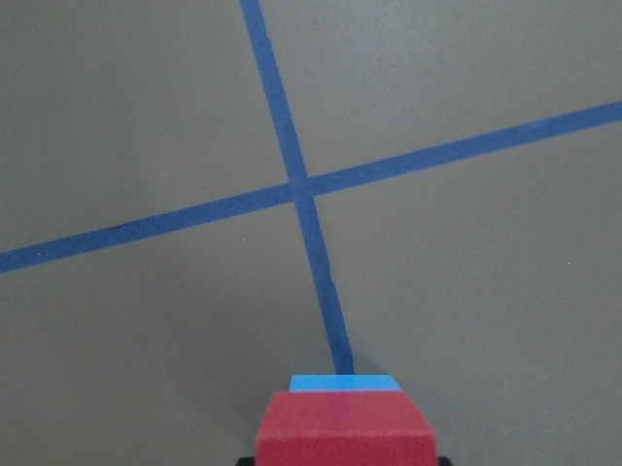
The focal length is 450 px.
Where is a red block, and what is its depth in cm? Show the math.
Pixel: (309, 427)
Opposite edges: (259, 428), (431, 428)
Size in pixels = 431 - 259 = 172 px
Physical size ≈ 5.1 cm
Depth = focal length × physical size / size in pixels = 450 × 5.1 / 172 = 13.3 cm
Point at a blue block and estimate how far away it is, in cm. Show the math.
Pixel: (301, 382)
Opposite edges: (291, 383), (395, 382)
Size in pixels = √((395 - 291)² + (383 - 382)²) = 104 px
Physical size ≈ 4.9 cm
Depth = focal length × physical size / size in pixels = 450 × 4.9 / 104 = 21.2 cm
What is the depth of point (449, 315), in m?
0.223
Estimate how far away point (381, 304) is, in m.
0.224
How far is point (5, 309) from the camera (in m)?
0.226
